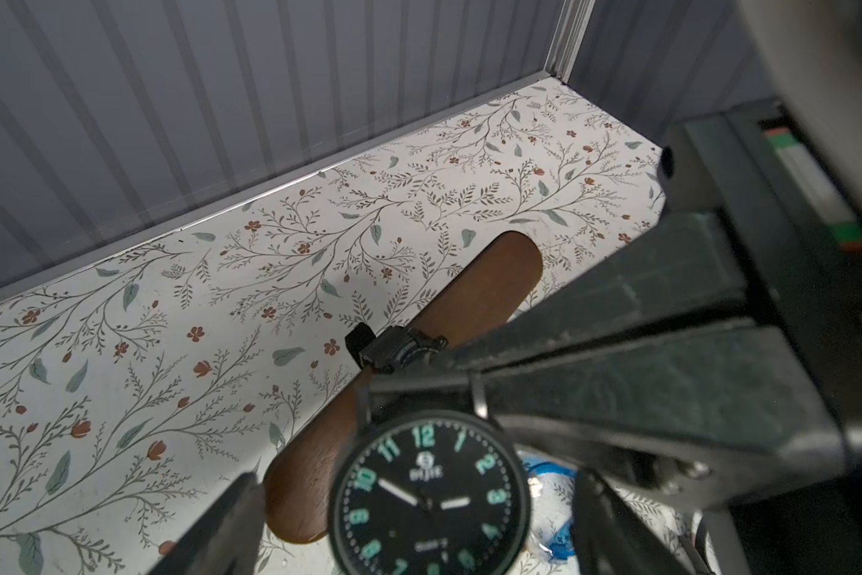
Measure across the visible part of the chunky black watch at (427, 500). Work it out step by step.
Real size ≈ 3.7 cm
Opposite edges: (331, 500), (529, 500)
Size in the image = 529 − 331 = 198 px
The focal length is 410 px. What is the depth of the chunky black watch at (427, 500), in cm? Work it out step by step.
Distance from the camera = focal length × real size / size in the image = 410 × 3.7 / 198 = 7.7 cm
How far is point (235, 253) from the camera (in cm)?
48.7
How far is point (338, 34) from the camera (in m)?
0.51
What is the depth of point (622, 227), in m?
0.55
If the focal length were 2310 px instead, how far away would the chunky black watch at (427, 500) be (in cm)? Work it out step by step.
Distance from the camera = focal length × real size / size in the image = 2310 × 3.7 / 198 = 43.2 cm
